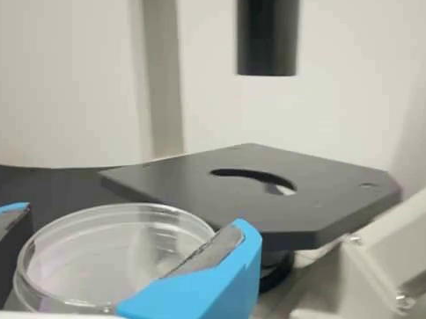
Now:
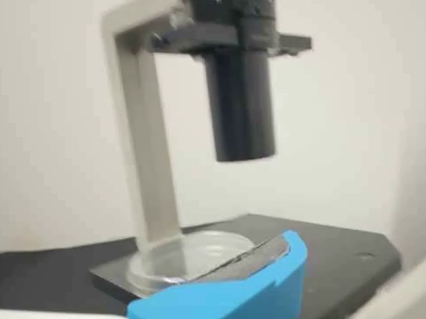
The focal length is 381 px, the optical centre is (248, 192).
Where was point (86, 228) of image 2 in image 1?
[77, 150]
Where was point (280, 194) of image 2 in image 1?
[282, 131]
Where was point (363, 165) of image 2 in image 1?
[370, 109]
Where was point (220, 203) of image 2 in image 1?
[220, 135]
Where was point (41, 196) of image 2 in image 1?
[32, 112]
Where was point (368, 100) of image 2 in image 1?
[386, 41]
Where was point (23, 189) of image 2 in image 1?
[13, 102]
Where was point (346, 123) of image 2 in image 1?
[360, 63]
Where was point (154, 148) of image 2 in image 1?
[166, 61]
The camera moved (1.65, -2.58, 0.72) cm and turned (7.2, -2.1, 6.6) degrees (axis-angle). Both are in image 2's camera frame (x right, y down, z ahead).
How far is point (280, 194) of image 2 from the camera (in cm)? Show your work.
Match in image 1: (282, 131)
Lens distortion: small
With the camera's turn undone = (282, 131) rotated by (-7.2, 2.1, -6.6) degrees = (291, 175)
Shift in y = 175 - 194 = -19 px
Pixels from centre = 175 - 192 = -17 px
Depth = (focal length · move down - pixels from centre · move ahead) / shift = (381 · (-2.58) - (-17) · 0.72) / (-19) = (-982.98 - (-12.24)) / (-19) = -970.74 / (-19) = 51.1 cm
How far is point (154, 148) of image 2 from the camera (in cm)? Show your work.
Match in image 1: (166, 61)
Lens distortion: small
With the camera's turn undone = (166, 61) rotated by (-7.2, 2.1, -6.6) degrees = (172, 122)
Shift in y = 122 - 148 = -26 px
Pixels from centre = 122 - 192 = -70 px
Depth = (focal length · move down - pixels from centre · move ahead) / shift = (381 · (-2.58) - (-70) · 0.72) / (-26) = (-982.98 - (-50.4)) / (-26) = -932.58 / (-26) = 35.9 cm
